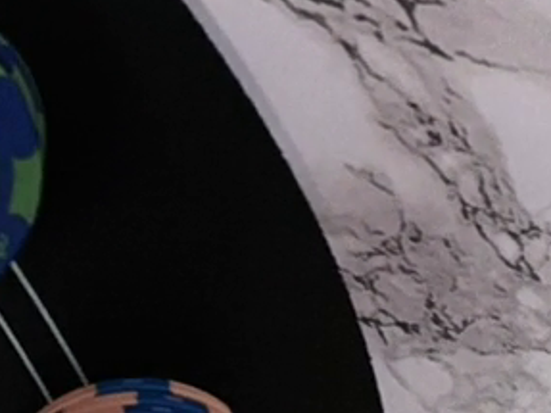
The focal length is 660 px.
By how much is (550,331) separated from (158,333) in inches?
3.18

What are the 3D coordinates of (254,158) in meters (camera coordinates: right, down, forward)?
(-0.003, -0.008, 0.106)

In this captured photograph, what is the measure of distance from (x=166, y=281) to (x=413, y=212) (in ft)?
0.149

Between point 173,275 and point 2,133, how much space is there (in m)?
0.037

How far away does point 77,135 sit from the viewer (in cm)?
9.7

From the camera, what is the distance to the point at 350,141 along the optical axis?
4.44 inches

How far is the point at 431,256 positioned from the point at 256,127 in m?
0.041

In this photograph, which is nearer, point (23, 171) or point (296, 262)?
point (23, 171)

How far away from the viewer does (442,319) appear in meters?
0.122

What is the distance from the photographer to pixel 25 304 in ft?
0.322

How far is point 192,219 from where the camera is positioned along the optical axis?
0.104m

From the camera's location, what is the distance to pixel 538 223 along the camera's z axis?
126mm

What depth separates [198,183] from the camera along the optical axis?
0.103 m

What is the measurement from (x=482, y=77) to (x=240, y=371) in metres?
0.068

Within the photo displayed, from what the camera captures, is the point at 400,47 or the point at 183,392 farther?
the point at 400,47

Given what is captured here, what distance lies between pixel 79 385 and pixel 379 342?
5.3cm

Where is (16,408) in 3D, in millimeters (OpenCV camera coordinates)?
(-41, 34, 100)

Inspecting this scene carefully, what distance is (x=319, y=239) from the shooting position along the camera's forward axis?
0.362 ft

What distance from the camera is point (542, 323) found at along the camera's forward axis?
129mm

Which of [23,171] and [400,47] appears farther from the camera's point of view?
[400,47]

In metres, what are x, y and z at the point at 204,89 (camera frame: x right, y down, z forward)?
(-0.011, -0.018, 0.102)
